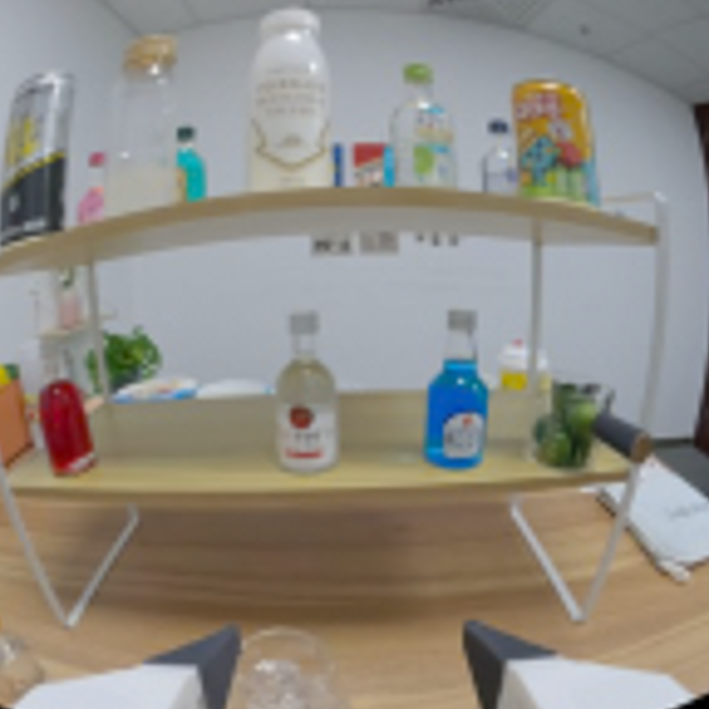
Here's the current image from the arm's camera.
Which one is more distant from the lens: pixel 539,637 or pixel 32,209? Reply in plain English.
=> Pixel 539,637 is farther.
What's the depth of pixel 292,160 in this frame? Reply in plain English.
=> Maybe 228 millimeters.
From the camera's point of view, is pixel 450,657 or pixel 307,263 farther away? Reply in plain English.
=> pixel 307,263
